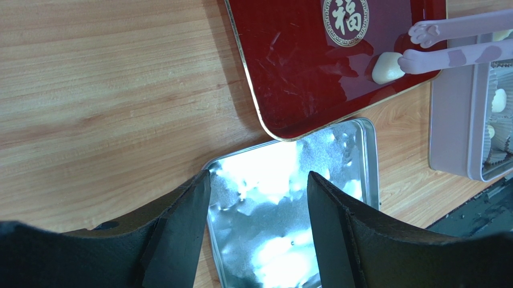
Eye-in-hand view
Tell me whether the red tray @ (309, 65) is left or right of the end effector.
right
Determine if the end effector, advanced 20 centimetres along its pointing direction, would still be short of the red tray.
no
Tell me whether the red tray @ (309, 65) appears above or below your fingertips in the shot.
above
